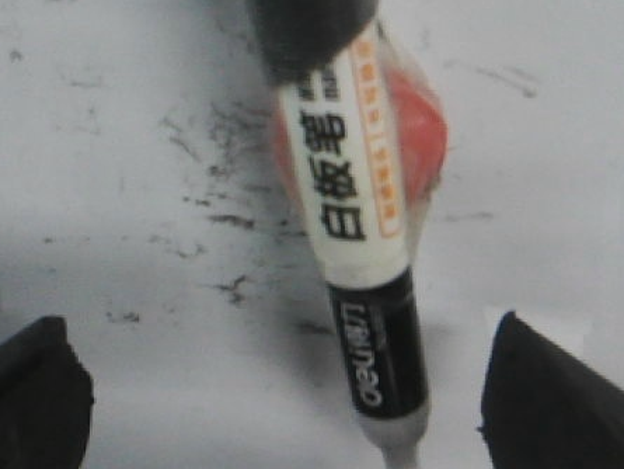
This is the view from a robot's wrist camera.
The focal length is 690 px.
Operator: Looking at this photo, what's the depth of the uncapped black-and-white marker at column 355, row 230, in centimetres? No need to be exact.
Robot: 10 cm
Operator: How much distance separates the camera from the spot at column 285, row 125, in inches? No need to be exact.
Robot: 4 in
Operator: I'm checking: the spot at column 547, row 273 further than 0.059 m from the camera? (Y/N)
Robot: Y
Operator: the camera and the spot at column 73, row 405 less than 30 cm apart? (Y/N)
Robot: Y
